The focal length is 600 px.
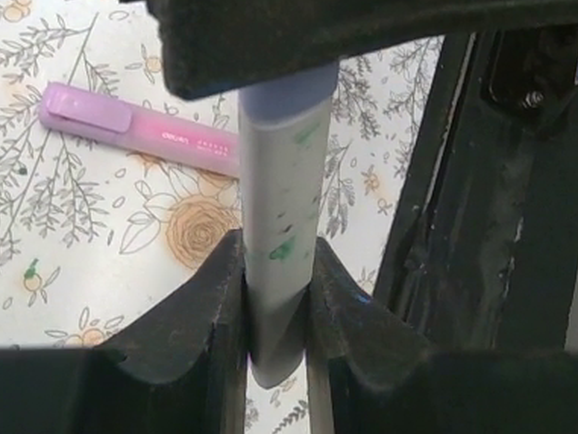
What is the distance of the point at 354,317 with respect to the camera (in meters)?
0.091

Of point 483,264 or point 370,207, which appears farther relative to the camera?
point 483,264

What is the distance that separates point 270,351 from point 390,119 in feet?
0.898

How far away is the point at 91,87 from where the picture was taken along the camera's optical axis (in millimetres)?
313

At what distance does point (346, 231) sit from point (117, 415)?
1.042 feet

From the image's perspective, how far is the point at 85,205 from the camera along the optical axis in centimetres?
30.5

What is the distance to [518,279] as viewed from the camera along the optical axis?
1.297 feet

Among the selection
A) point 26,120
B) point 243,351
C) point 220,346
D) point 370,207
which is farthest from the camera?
point 370,207

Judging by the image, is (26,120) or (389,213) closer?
(26,120)

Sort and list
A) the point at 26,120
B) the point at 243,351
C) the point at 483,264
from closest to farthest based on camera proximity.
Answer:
the point at 243,351
the point at 26,120
the point at 483,264

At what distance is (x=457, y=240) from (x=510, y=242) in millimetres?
42

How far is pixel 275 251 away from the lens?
10.6 centimetres

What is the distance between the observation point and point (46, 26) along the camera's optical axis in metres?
0.308

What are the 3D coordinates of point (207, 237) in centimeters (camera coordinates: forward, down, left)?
(32.6, 1.1, 4.4)

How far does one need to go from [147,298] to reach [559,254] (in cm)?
27.7

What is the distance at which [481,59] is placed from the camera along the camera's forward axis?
1.354ft

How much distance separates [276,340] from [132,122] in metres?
0.207

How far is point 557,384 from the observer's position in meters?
0.034

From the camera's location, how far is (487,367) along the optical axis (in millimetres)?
34

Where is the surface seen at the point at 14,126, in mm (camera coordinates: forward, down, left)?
(297, -46, 139)

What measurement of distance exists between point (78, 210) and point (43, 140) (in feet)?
0.132

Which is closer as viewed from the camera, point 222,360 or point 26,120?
point 222,360

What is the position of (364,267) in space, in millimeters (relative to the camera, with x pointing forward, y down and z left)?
(357, 30, -45)
